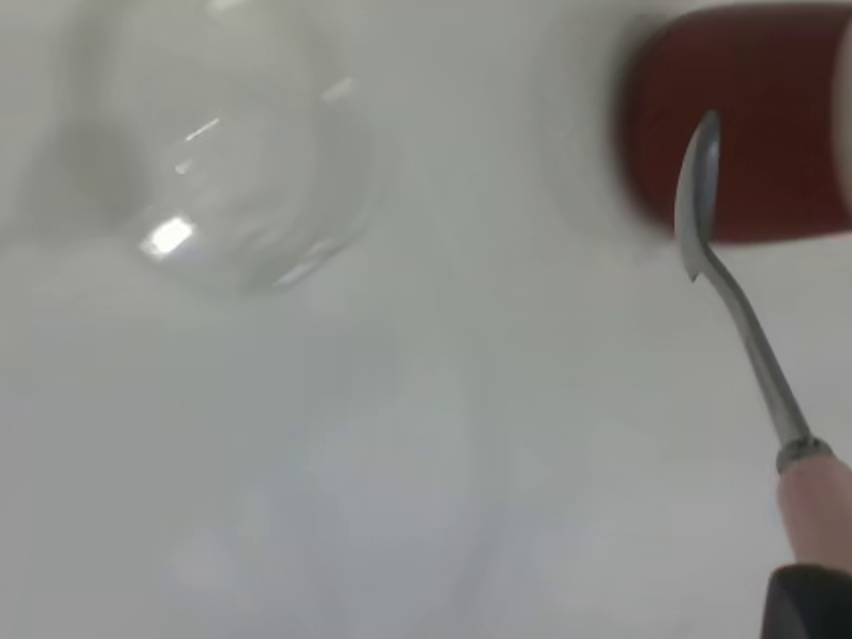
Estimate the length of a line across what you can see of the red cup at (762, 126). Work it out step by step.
Real size ≈ 8.7 cm
Endpoints: (757, 4), (767, 239)
Size in pixels = √((767 − 757)² + (239 − 4)²) = 235 px
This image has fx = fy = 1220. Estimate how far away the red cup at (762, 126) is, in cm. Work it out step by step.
Depth = focal length × real size / size in pixels = 1220 × 8.7 / 235 = 45.2 cm
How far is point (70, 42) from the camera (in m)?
0.29
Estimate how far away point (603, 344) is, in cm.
47.5
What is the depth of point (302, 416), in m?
0.35
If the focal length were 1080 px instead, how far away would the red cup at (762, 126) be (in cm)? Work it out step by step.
Depth = focal length × real size / size in pixels = 1080 × 8.7 / 235 = 40.0 cm
